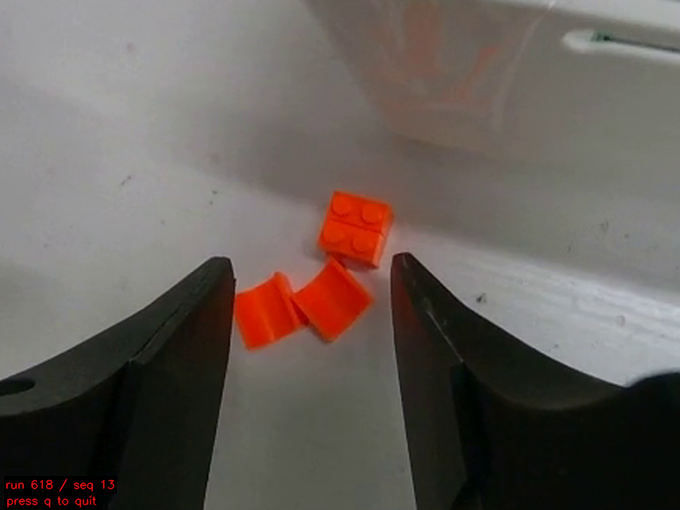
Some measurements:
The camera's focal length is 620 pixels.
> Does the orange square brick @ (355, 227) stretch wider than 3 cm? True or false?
false
